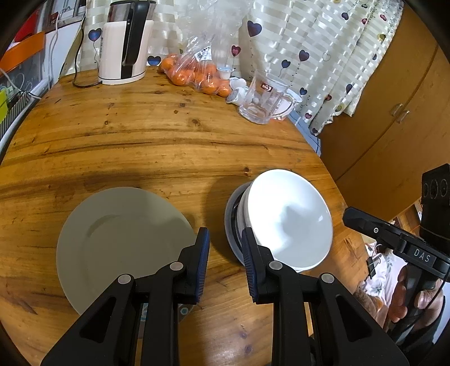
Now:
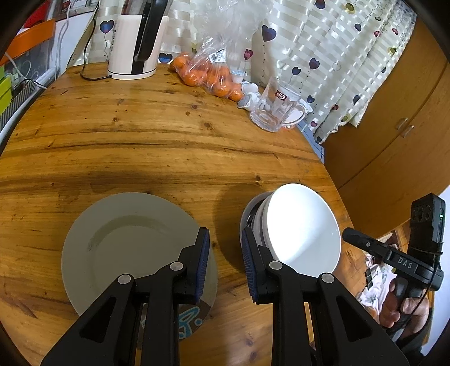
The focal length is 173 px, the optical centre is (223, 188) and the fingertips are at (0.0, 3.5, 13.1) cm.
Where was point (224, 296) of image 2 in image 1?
[214, 287]
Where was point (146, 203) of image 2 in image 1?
[134, 197]
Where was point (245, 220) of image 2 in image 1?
[230, 209]
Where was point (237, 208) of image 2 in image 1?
[225, 199]
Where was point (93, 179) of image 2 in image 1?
[86, 179]
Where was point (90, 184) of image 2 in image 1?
[83, 184]
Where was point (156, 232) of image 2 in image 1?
[143, 224]
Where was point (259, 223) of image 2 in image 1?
[242, 211]
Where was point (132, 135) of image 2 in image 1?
[121, 136]
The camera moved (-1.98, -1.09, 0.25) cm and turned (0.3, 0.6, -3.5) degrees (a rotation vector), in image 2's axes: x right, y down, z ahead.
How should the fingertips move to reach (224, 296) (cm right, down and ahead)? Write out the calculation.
In image 1: (214, 287)
Lens distortion: too large to triangulate
Estimated depth: about 16.7 cm
Right of the camera: about 0.1 cm
Down from the camera: about 12.1 cm
Offset = (right, down, depth) - fingertips = (0.1, 12.1, 16.7) - (0.0, 3.5, 13.1) = (0.1, 8.6, 3.6) cm
Would closing now pinch that exact spot? no
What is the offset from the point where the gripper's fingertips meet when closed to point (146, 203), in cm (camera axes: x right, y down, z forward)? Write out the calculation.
In image 1: (134, 197)
Lens distortion: too large to triangulate
Estimated depth: about 15.9 cm
Right of the camera: about -7.7 cm
Down from the camera: about 1.4 cm
Offset = (right, down, depth) - fingertips = (-7.7, 1.4, 15.9) - (0.0, 3.5, 13.1) = (-7.7, -2.1, 2.8) cm
Would closing now pinch that exact spot? no
